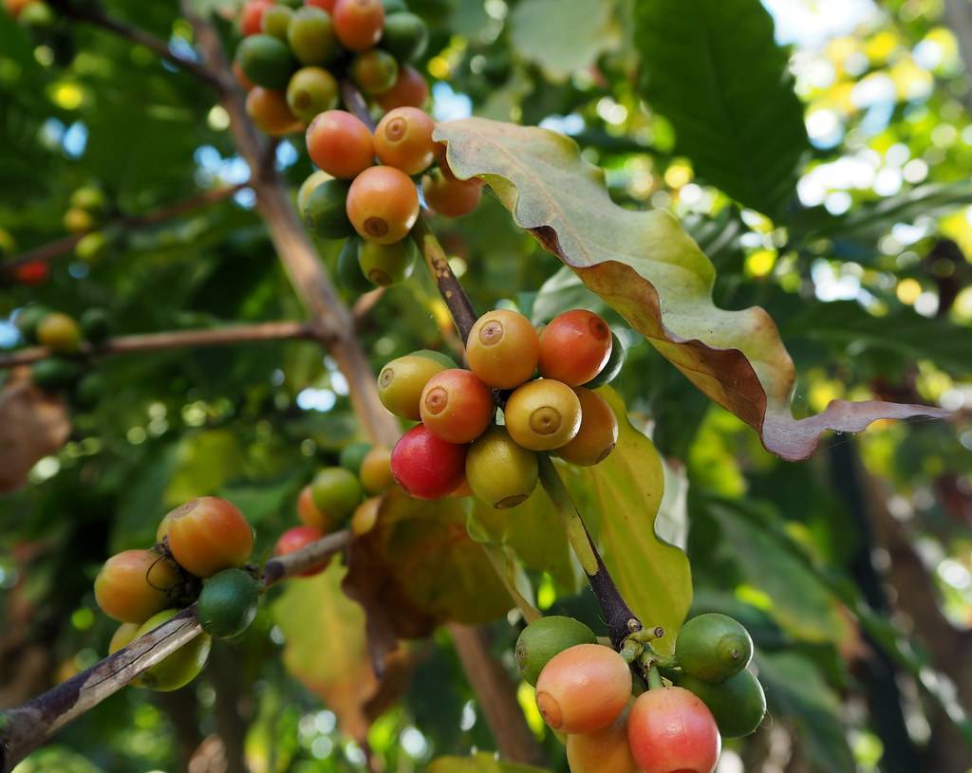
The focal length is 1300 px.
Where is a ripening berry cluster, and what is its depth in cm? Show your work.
Position in the image: (526, 406)
Endpoints: (392, 454), (623, 354)
Span in pixels = √((623 − 392)² + (454 − 354)²) = 252 px
Actual span ≈ 4.2 cm
Distance from the camera = focal length × actual span / span in pixels = 1300 × 4.2 / 252 = 21.7 cm
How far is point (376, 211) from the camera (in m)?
0.241
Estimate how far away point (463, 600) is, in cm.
29.2
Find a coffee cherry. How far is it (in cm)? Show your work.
Position in the image: (583, 689)
Endpoints: (540, 715), (625, 662)
Span in pixels = √((625 − 540)² + (715 − 662)²) = 100 px
Actual span ≈ 1.5 cm
Distance from the camera = focal length × actual span / span in pixels = 1300 × 1.5 / 100 = 19.5 cm
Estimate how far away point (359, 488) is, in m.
0.296
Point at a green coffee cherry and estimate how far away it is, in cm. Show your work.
Position in the image: (731, 701)
Endpoints: (679, 676), (762, 718)
Span in pixels = √((762 − 679)² + (718 − 676)²) = 93 px
Actual span ≈ 1.5 cm
Distance from the camera = focal length × actual span / span in pixels = 1300 × 1.5 / 93 = 21.0 cm
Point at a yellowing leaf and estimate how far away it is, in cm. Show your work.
Position in the image: (652, 282)
Endpoints: (446, 122), (862, 430)
Span in pixels = √((862 − 446)² + (430 − 122)²) = 518 px
Actual span ≈ 9.0 cm
Distance from the camera = focal length × actual span / span in pixels = 1300 × 9.0 / 518 = 22.6 cm
